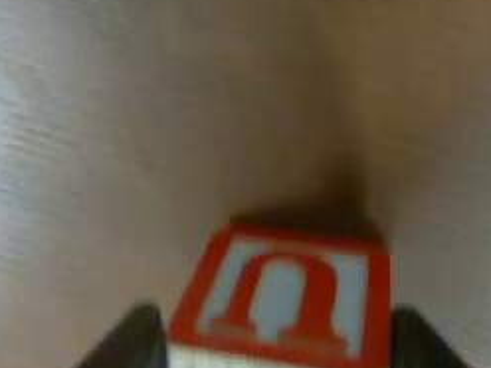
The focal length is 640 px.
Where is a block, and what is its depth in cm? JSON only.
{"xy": [280, 335], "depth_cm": 8.5}
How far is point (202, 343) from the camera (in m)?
0.083
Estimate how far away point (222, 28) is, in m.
0.098
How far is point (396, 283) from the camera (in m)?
0.109
